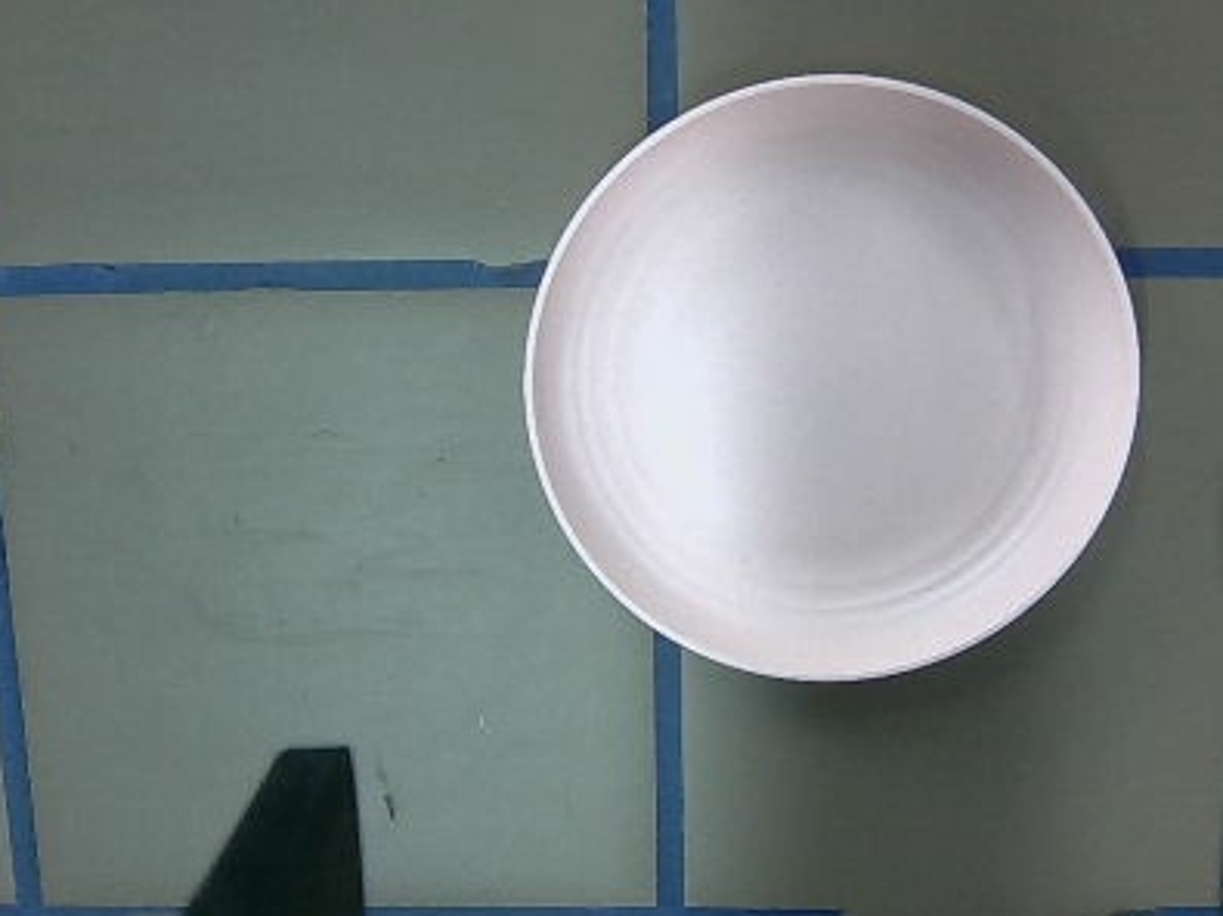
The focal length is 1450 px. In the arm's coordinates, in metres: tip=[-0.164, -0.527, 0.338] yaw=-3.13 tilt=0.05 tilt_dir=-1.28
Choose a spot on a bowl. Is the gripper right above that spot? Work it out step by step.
Bowl: at (834, 372)
Where the gripper would land: (755, 389)
Offset right in the picture ≈ 0.027 m
Offset up in the picture ≈ 0.006 m
Picture right, in the arm's axes = (cos(yaw), sin(yaw)) = (cos(-3.13), sin(-3.13)) = (-1.000, -0.012)
Picture up, in the arm's axes = (-sin(yaw), cos(yaw)) = (0.012, -1.000)
Move = offset right × picture right + offset up × picture up = 0.027 × (-1.000, -0.012) + 0.006 × (0.012, -1.000) = (-0.027, -0.006) m
New position = tip + move = (-0.164, -0.527) + (-0.027, -0.006) = (-0.191, -0.533) m
Distance to move = √((-0.027)² + (-0.006)²) = 0.028 m
Lined up (within 0.02 m)? 0.028 ≥ 0.02, so no
